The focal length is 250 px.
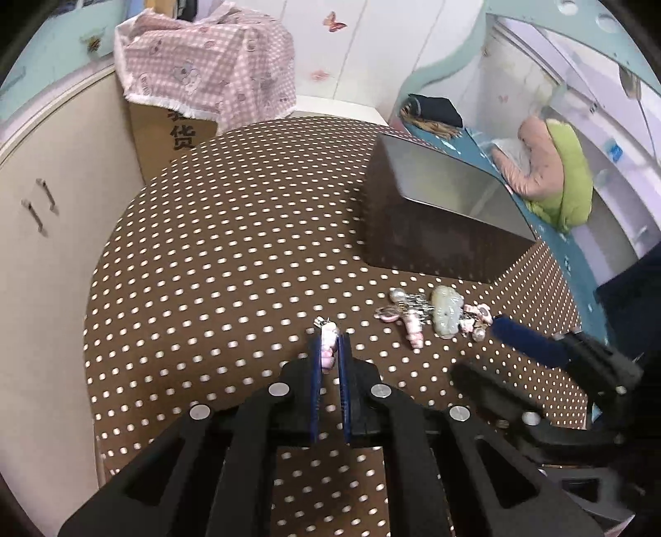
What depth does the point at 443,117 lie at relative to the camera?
1.141m

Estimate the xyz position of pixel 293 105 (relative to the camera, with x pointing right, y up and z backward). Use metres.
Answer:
(-0.195, 0.860, -1.060)

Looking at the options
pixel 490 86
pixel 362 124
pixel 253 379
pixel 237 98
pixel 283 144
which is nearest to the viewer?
pixel 253 379

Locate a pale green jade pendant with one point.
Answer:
[446, 311]

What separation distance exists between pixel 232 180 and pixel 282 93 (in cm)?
110.4

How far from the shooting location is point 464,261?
0.636 ft

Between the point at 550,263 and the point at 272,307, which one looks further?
the point at 550,263

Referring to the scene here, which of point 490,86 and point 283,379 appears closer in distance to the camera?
point 283,379

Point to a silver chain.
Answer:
[413, 303]

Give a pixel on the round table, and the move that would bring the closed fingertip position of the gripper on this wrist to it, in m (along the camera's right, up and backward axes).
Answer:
[231, 247], offset (-0.074, 0.057, -0.049)

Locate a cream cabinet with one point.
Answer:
[45, 231]

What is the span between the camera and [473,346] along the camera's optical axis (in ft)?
0.591

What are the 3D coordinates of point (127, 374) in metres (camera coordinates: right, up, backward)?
(-0.126, -0.060, -0.112)

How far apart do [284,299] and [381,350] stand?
73mm

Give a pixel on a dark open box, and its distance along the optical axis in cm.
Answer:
(429,223), 15.8 cm

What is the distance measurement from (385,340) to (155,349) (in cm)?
15.1

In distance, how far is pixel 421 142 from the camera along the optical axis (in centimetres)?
37.5

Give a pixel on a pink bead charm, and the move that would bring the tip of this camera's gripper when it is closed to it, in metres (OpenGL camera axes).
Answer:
[328, 351], offset (-0.002, -0.003, 0.003)

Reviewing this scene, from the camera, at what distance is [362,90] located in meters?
1.238

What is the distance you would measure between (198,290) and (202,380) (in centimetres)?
6.0

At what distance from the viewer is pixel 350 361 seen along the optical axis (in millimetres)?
96

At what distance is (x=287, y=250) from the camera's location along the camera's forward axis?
0.622 ft

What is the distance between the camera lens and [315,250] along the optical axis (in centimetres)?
19.5
